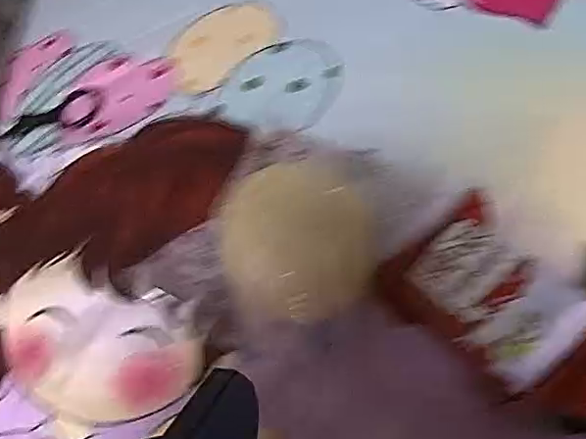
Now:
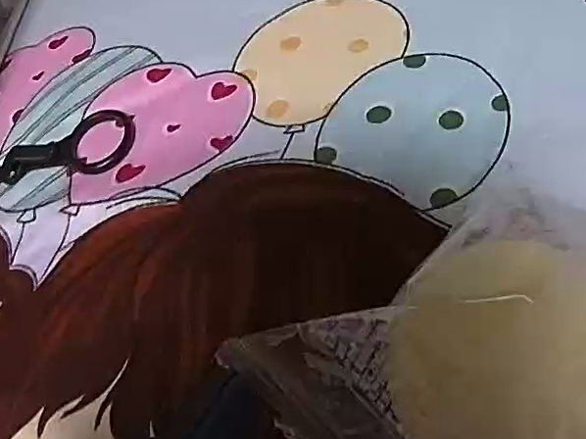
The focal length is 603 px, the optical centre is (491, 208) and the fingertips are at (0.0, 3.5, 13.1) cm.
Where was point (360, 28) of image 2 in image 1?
[247, 27]
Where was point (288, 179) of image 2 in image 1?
[191, 127]
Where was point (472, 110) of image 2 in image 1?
[314, 78]
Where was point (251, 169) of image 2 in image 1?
[170, 121]
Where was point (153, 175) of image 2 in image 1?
[111, 128]
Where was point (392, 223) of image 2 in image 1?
[249, 151]
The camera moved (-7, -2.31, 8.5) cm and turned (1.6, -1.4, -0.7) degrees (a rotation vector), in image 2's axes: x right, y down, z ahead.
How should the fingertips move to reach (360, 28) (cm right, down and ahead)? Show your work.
In image 1: (247, 27)
Lens distortion: too large to triangulate
Depth by eye ≈ 20.3 cm
Right of the camera ≈ -4.6 cm
Down from the camera ≈ -6.4 cm
From the fingertips = (right, down, depth) - fingertips = (-4.6, -6.4, 20.3) - (0.0, 3.5, 13.1) = (-4.6, -9.9, 7.2) cm
Between the fingers? no
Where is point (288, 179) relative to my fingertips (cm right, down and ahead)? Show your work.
In image 1: (191, 127)
Lens distortion: too large to triangulate
Depth by eye ≈ 16.5 cm
Right of the camera ≈ -5.8 cm
Down from the camera ≈ -0.8 cm
From the fingertips = (right, down, depth) - fingertips = (-5.8, -0.8, 16.5) - (0.0, 3.5, 13.1) = (-5.8, -4.3, 3.4) cm
Between the fingers? no
